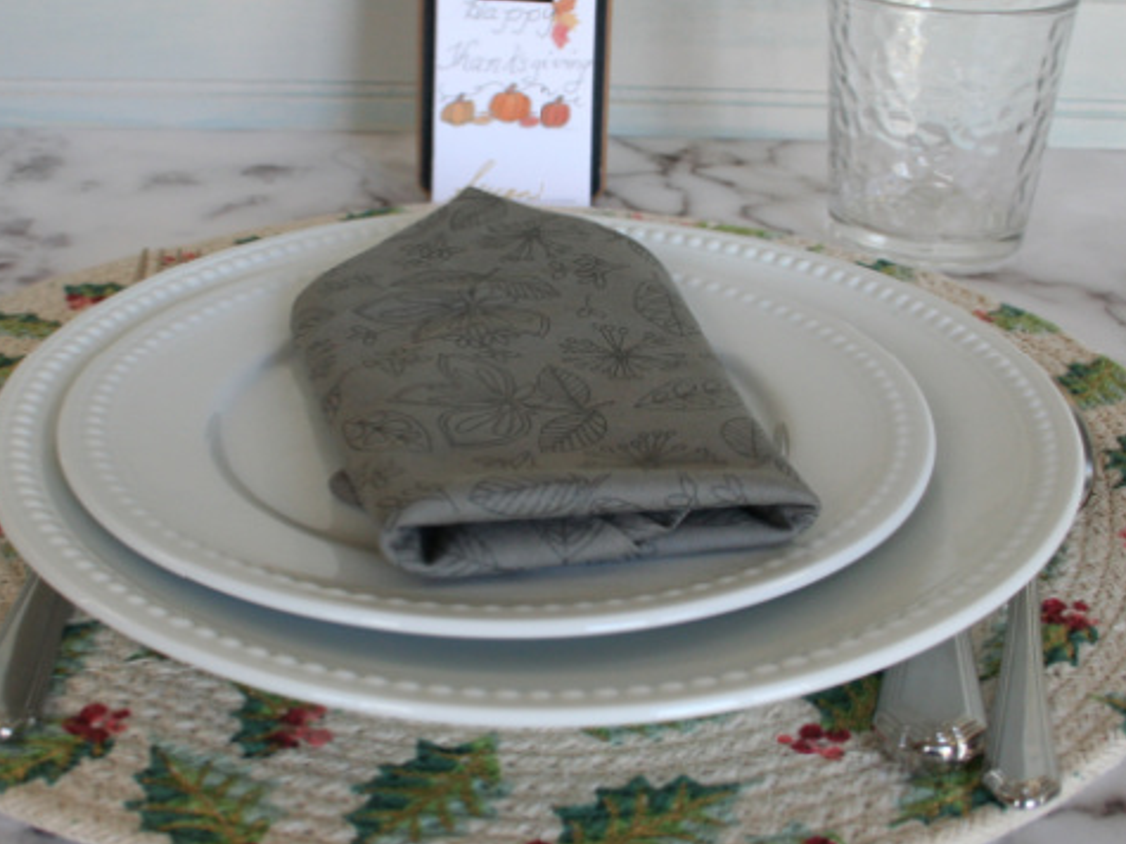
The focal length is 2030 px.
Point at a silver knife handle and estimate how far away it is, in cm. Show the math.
Position in the image: (1022, 714)
Edges: (1022, 807), (1025, 584)
Apparent span = √((1025 - 1022)² + (807 - 584)²) = 223 px
True span ≈ 4.9 cm
Depth = focal length · true span / apparent span = 2030 · 4.9 / 223 = 44.6 cm
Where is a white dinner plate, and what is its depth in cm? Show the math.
Position in the image: (619, 672)
Edges: (32, 558), (1075, 501)
Apparent span = √((1075 - 32)² + (558 - 501)²) = 1045 px
True span ≈ 23.3 cm
Depth = focal length · true span / apparent span = 2030 · 23.3 / 1045 = 45.3 cm
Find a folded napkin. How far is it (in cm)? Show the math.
Position in the image: (534, 399)
Edges: (297, 299), (814, 518)
Apparent span = √((814 - 297)² + (518 - 299)²) = 561 px
True span ≈ 13.7 cm
Depth = focal length · true span / apparent span = 2030 · 13.7 / 561 = 49.6 cm
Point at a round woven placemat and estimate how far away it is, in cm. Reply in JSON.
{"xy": [458, 785], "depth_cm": 43.9}
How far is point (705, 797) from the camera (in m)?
0.436
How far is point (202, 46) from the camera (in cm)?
84.4
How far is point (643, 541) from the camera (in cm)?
45.5
